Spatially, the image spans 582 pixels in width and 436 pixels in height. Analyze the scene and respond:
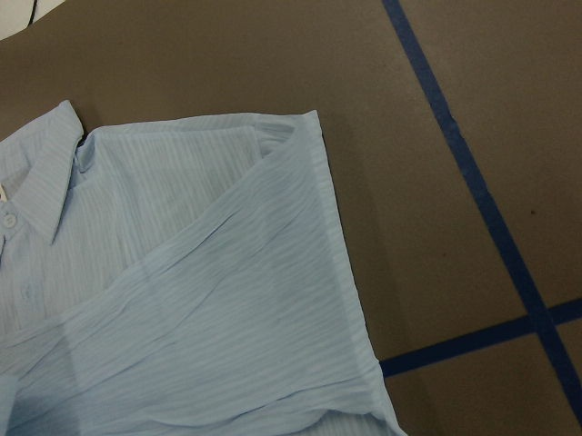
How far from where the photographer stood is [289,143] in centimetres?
29.3

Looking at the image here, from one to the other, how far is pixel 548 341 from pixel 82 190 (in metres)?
0.358

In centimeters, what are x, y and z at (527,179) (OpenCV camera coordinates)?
(13.9, -2.2, 24.7)

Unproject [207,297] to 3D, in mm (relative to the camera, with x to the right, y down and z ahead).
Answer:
(-60, 58, 302)

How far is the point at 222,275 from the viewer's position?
0.987 feet

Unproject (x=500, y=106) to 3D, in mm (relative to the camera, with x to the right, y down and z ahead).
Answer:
(128, -68, 258)

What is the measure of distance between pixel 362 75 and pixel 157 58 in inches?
7.01

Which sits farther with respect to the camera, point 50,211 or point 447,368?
point 50,211

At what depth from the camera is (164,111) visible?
13.59 inches

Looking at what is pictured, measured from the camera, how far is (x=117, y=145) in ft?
1.156

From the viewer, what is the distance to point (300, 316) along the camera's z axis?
0.881ft

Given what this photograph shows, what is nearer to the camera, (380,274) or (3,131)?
(380,274)

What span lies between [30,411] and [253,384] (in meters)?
0.203

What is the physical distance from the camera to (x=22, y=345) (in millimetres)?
355

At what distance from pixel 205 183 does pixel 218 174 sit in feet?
0.040

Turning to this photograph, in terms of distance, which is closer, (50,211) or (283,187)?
(283,187)

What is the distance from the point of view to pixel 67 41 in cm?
39.6

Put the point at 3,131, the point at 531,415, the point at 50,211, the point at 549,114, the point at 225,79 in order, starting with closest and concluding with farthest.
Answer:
the point at 531,415
the point at 549,114
the point at 225,79
the point at 50,211
the point at 3,131

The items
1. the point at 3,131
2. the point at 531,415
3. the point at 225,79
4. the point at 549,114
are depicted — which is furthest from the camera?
the point at 3,131

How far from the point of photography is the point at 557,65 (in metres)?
0.251

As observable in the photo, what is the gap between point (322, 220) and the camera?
264mm

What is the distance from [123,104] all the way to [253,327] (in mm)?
222

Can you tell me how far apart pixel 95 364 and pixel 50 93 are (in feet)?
0.825
